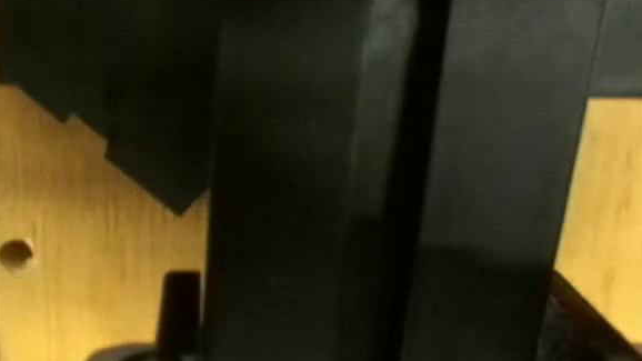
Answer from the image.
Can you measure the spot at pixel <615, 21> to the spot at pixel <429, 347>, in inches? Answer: 3.2 in.
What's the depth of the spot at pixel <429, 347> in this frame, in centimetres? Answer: 14.9 cm.
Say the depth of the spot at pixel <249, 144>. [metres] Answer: 0.135 m.
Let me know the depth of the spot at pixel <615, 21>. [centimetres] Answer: 17.9 cm.
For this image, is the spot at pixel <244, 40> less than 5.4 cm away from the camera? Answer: Nope.
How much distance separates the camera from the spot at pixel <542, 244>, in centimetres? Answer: 14.7 cm.
